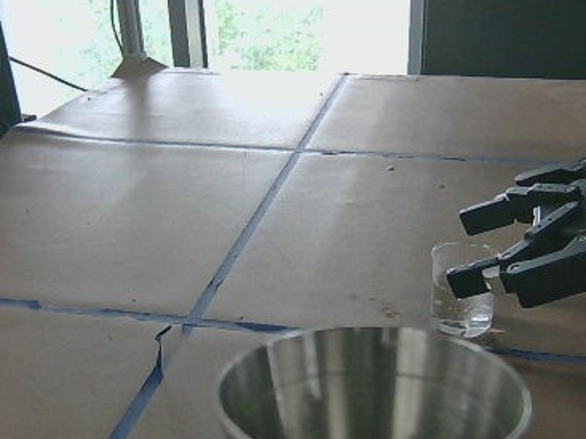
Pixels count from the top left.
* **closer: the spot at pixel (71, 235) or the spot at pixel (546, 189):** spot at pixel (546, 189)
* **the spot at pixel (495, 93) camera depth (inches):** 45
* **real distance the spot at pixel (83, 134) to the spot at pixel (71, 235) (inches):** 12
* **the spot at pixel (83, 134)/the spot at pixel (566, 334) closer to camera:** spot at pixel (566, 334)
